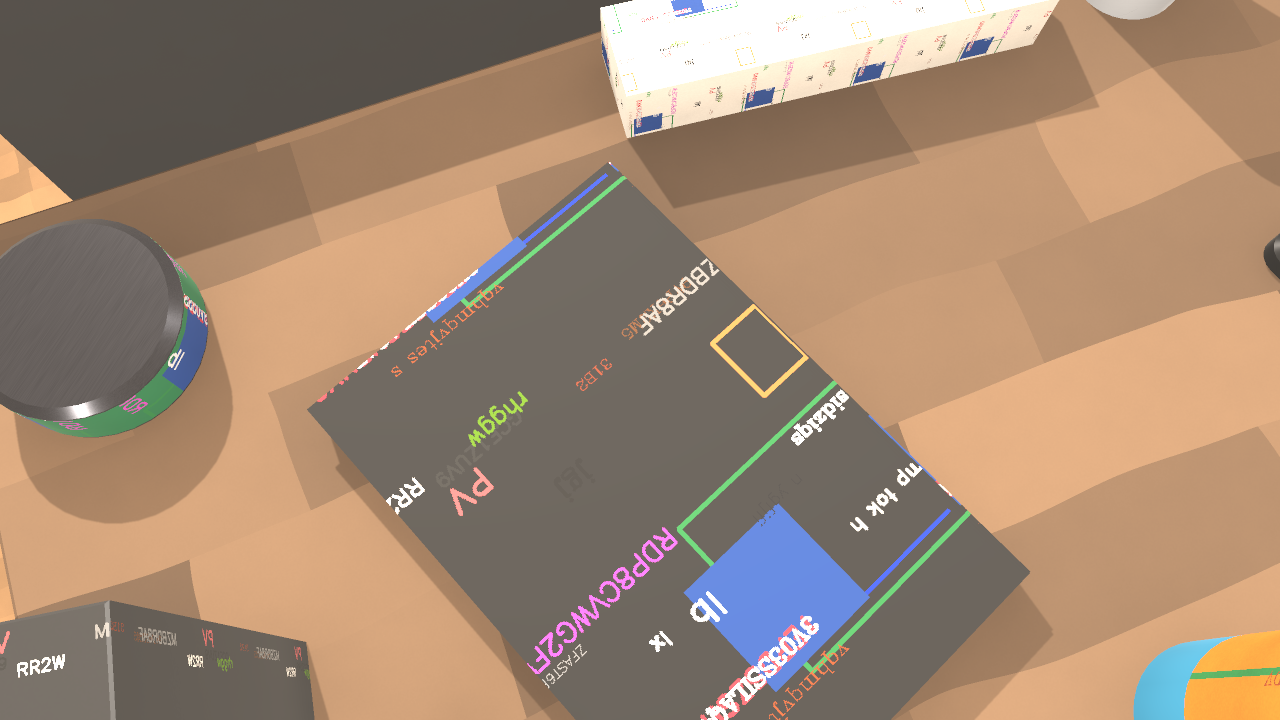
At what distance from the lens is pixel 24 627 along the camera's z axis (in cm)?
25.7

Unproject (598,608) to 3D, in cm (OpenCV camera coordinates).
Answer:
(-1.6, 9.3, 40.6)

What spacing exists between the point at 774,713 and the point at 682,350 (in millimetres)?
143

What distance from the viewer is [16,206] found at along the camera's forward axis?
1.267 metres

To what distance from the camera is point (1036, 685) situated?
417mm

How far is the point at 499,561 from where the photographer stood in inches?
16.18

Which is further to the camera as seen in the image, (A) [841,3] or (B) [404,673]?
(A) [841,3]

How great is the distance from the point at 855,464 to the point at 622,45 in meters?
0.201

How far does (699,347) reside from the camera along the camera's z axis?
43.8 centimetres

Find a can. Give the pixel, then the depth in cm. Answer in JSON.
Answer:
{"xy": [96, 328], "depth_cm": 42.1}

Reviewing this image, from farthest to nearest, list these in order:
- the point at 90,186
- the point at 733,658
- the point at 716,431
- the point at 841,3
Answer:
1. the point at 90,186
2. the point at 841,3
3. the point at 716,431
4. the point at 733,658

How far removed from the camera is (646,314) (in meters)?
0.442

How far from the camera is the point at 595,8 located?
70.8cm

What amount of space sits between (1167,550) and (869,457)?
0.418ft

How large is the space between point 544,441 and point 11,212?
3.641ft

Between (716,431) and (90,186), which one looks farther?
(90,186)

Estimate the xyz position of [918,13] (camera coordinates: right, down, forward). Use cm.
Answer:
(12.0, -15.0, 46.7)

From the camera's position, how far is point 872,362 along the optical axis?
0.457 meters
